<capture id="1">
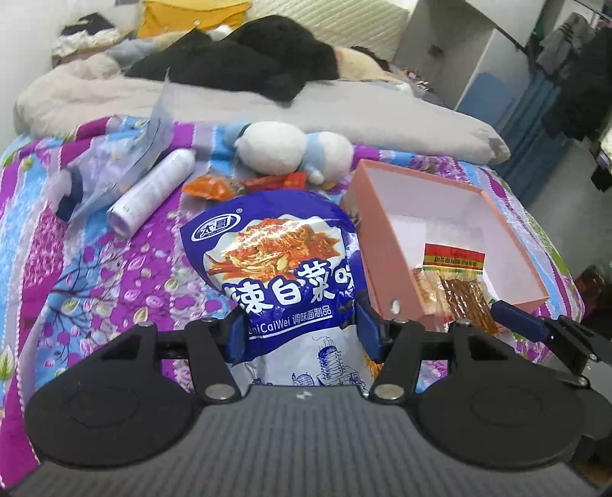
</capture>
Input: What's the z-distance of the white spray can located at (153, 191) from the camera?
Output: Approx. 40.9 cm
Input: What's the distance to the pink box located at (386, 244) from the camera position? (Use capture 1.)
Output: Approx. 38.6 cm
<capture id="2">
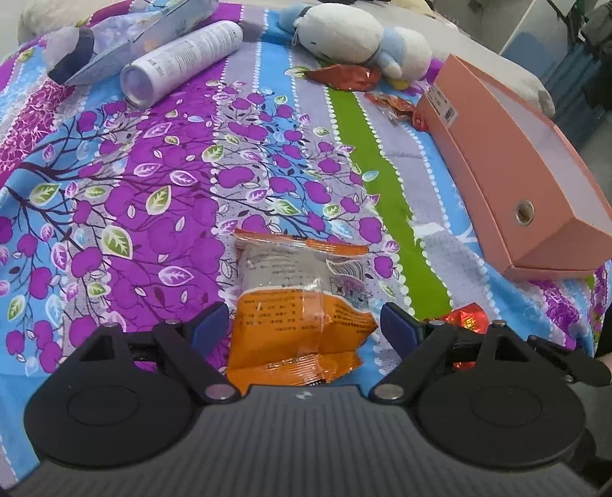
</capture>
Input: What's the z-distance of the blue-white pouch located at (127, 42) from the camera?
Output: Approx. 20.6 cm
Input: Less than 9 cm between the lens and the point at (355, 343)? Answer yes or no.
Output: No
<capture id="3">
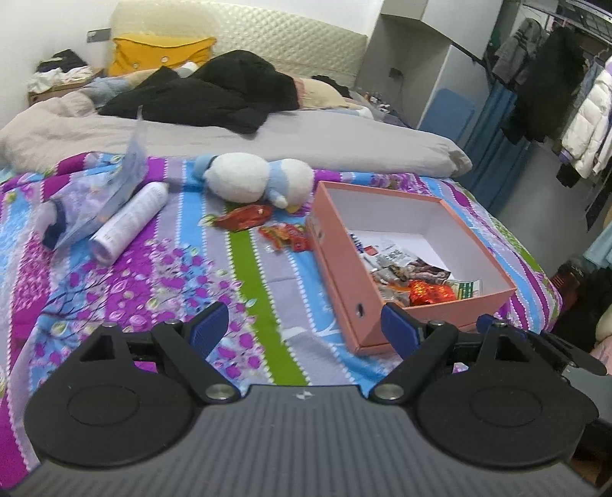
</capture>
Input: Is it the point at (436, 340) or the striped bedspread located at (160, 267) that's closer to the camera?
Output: The point at (436, 340)
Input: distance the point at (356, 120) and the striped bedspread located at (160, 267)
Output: Approx. 93.7 cm
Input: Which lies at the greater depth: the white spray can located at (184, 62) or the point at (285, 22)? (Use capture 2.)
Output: The point at (285, 22)
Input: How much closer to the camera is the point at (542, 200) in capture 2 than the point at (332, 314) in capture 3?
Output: 25.1 cm
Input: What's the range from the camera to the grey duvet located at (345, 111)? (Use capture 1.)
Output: Approx. 77.7 cm
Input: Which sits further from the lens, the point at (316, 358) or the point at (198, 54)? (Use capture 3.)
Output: The point at (198, 54)
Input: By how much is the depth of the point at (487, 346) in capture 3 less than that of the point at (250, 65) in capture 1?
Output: 61.3 cm
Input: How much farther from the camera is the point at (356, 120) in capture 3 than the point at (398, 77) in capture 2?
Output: 67.9 cm
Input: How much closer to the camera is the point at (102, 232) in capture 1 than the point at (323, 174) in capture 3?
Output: 35.0 cm
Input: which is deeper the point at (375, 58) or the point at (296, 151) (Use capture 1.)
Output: The point at (375, 58)
